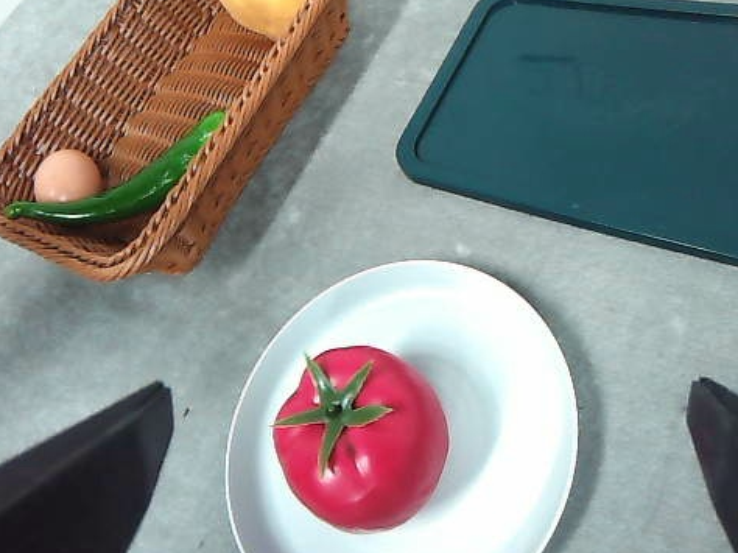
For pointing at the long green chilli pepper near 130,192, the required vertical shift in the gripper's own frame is down.
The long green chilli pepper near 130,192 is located 393 mm from the end effector's fingertips.
